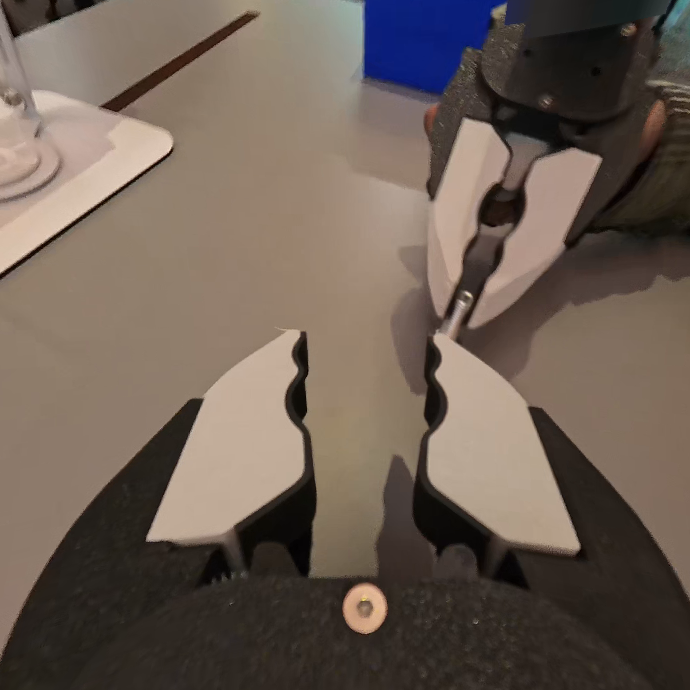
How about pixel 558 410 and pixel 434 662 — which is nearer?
pixel 434 662

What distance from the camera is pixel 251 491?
69 millimetres

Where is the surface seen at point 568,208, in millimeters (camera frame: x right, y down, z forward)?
(102, -61, 159)

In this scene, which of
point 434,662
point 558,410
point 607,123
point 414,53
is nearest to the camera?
point 434,662

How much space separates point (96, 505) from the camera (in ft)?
0.222

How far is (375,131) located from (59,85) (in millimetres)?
315

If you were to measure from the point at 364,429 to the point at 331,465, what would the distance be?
27 mm

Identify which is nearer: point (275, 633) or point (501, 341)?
point (275, 633)

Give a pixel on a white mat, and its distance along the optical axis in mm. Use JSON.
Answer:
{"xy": [58, 195], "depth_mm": 288}

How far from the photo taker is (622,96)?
0.498 feet

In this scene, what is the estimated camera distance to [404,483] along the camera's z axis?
0.598 feet

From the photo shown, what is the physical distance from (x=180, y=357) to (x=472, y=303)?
168 mm

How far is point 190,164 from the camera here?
0.330 m

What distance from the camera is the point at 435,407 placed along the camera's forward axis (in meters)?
0.100

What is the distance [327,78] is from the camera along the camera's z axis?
450mm

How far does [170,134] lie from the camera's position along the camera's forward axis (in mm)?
353

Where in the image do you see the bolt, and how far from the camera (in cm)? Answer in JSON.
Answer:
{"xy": [460, 307], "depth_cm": 17.2}

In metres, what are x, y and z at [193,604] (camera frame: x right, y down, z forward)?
(-0.021, 0.036, 0.049)

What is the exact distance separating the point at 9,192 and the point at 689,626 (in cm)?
39.7

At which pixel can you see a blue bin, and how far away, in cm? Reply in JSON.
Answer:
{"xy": [427, 15], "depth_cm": 39.1}
